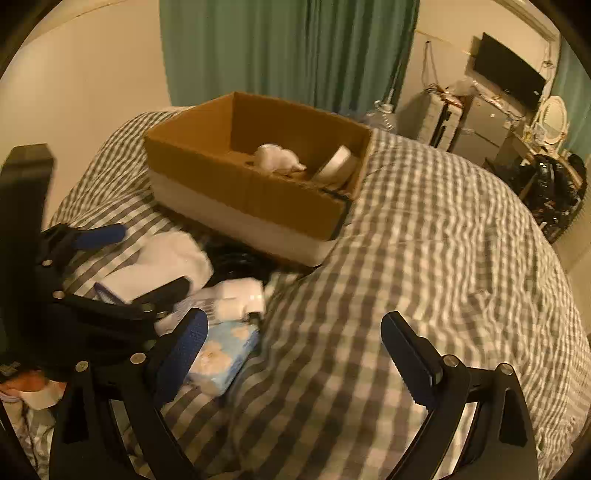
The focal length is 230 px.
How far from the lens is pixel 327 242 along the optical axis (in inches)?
7.40

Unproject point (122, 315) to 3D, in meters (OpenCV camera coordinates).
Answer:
(-0.094, 0.037, 0.093)

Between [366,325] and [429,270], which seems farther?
[429,270]

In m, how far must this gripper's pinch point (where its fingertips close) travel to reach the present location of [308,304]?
0.051

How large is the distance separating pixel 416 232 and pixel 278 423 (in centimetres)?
22.0

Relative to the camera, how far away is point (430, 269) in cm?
18.3

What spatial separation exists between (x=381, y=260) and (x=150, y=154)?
0.781 ft

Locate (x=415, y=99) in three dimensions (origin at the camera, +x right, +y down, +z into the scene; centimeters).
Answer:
(104.7, -128.3, 146.7)

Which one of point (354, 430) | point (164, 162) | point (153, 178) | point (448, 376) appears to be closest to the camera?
point (448, 376)

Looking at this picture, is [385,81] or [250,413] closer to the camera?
[250,413]

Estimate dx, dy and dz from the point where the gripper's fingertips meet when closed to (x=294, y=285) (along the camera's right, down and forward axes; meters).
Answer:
(-0.001, 0.000, 0.085)

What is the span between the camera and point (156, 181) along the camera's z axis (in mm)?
202

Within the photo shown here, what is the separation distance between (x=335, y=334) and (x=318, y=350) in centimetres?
1.6

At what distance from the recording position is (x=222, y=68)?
858mm

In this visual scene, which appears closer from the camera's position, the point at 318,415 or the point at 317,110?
the point at 318,415

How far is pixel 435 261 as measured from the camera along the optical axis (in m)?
0.192

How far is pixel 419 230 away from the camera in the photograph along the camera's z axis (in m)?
0.223

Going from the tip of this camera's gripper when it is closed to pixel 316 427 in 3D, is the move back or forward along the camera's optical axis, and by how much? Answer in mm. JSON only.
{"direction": "back", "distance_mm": 38}

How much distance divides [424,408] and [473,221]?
26.4cm

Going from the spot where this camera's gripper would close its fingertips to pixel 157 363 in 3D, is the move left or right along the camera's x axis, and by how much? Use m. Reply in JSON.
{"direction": "left", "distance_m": 0.049}

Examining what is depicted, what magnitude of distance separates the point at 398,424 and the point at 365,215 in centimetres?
21.8

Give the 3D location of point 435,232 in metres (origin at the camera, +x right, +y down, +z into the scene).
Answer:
(0.159, -0.017, 0.221)

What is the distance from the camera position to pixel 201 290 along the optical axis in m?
0.198

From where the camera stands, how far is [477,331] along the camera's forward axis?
0.138m

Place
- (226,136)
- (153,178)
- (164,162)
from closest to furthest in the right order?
(164,162) < (153,178) < (226,136)

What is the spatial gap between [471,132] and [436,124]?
29.6 centimetres

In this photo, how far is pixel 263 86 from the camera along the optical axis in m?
1.265
